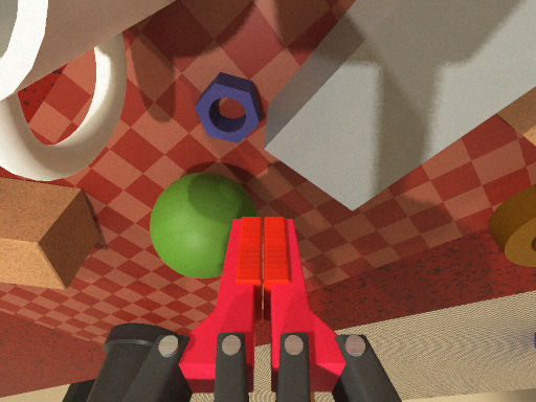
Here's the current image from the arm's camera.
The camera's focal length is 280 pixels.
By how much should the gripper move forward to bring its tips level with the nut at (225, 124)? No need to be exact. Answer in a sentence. Along where the gripper points, the separation between its tips and the nut at (225, 124) is 5 centimeters.
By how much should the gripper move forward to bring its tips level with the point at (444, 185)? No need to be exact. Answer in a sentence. Along where the gripper points, the separation between its tips and the point at (444, 185) is 5 centimeters.
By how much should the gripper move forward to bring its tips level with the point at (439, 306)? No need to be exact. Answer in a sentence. Along where the gripper points, the separation between its tips and the point at (439, 306) is 6 centimeters.
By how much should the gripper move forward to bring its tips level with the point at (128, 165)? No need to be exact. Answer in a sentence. Along where the gripper points, the separation between its tips and the point at (128, 165) is 6 centimeters.
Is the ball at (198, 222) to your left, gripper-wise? yes
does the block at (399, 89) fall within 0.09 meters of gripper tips yes
